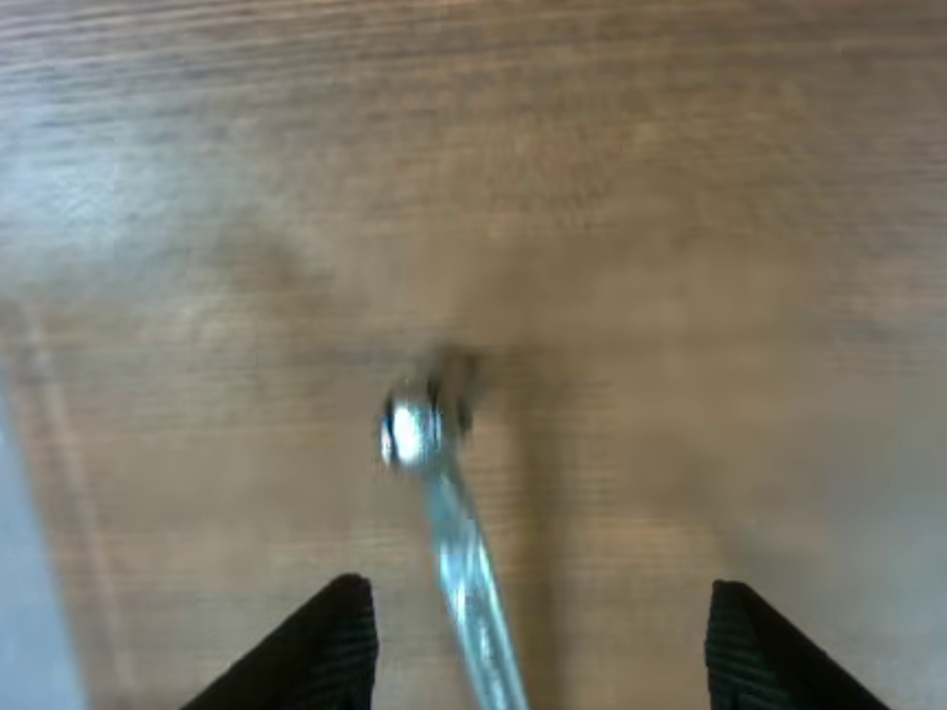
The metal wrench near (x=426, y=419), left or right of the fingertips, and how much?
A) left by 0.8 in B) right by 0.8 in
A
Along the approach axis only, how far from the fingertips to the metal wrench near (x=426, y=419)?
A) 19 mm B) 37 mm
B
